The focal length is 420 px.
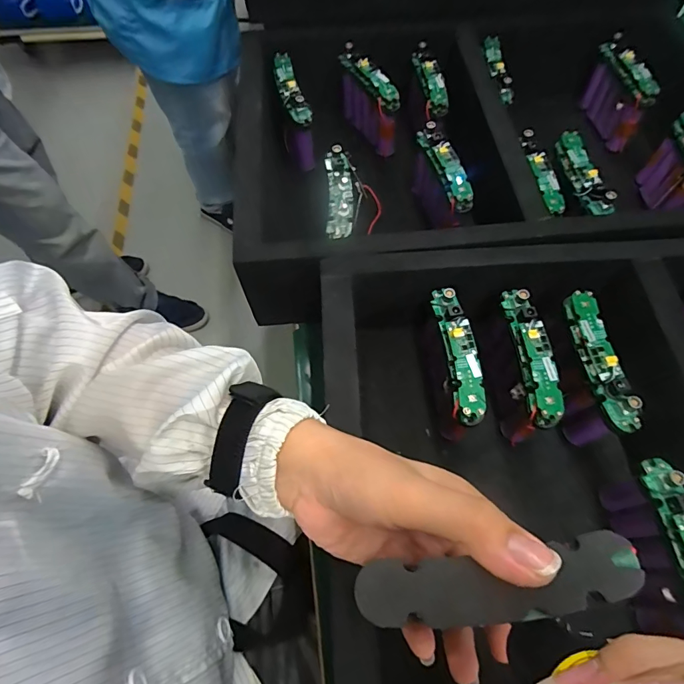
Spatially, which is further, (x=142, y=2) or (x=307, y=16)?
(x=142, y=2)

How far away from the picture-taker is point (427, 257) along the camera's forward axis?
1.207 feet

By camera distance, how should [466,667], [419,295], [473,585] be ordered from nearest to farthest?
[473,585]
[466,667]
[419,295]

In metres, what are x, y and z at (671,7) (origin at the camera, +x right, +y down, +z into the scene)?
(0.424, -0.429, 0.542)

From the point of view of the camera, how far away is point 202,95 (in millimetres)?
1033

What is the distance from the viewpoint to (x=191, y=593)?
13.08 inches

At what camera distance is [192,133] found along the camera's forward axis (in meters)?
1.14

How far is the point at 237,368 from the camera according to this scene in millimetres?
258

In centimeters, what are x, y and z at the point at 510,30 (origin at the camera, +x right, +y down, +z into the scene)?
(21.6, -40.0, 54.2)

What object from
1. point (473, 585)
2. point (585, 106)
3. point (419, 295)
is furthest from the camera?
point (585, 106)

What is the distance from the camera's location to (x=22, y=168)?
2.711 feet

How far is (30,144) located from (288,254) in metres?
1.03

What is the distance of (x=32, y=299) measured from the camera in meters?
0.30

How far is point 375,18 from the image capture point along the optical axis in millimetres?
523

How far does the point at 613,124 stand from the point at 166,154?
1.52 m

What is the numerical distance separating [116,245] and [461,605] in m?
1.68

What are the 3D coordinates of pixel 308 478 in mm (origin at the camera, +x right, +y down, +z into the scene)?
(-18, 73, 226)

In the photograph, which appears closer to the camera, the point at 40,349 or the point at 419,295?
the point at 40,349

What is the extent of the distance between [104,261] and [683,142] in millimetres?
1121

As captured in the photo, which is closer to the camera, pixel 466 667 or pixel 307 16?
pixel 466 667

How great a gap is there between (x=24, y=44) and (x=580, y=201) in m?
2.50

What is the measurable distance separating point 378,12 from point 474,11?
0.12 metres

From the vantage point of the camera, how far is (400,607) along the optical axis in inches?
6.44
